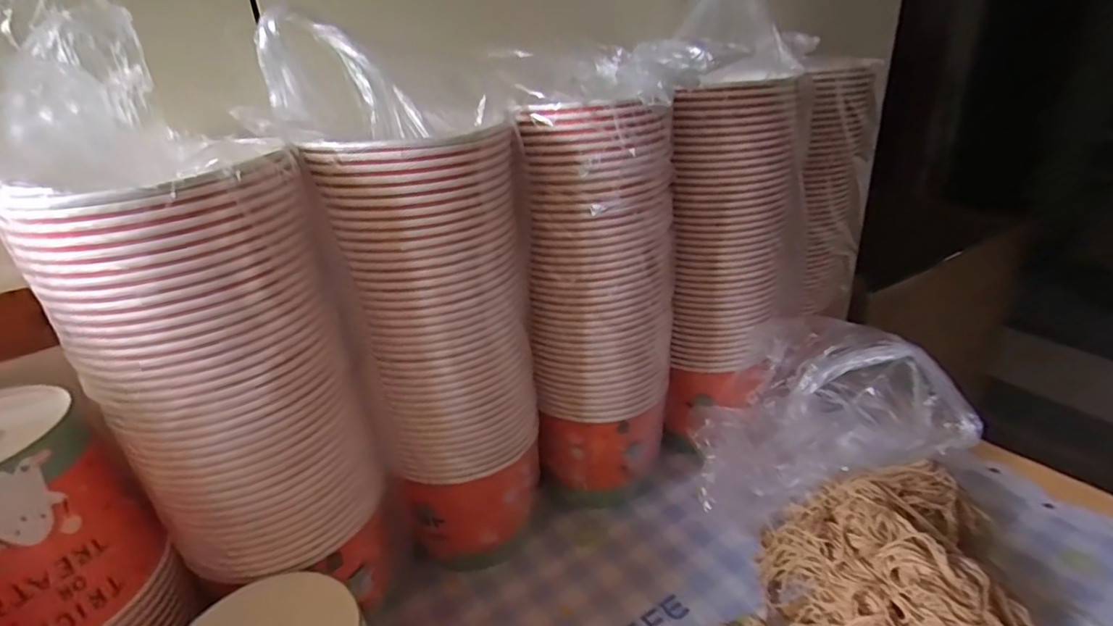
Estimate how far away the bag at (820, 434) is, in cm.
63.0
